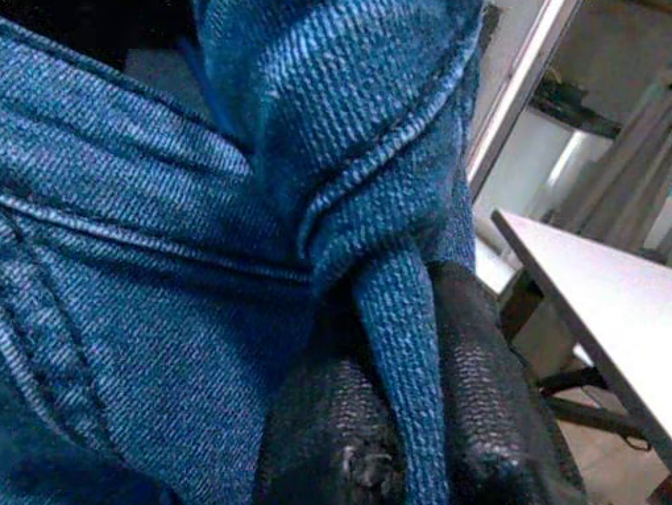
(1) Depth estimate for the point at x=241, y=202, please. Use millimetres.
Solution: I'd estimate 97 mm.
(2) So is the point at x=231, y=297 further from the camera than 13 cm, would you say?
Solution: No.
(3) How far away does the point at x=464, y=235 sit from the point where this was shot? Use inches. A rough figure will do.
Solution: About 4 in from the camera.
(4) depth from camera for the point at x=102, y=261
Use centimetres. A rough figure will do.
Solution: I'd estimate 8 cm.
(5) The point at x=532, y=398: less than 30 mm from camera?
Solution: No.
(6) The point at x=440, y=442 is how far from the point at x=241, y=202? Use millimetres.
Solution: 56 mm or so.
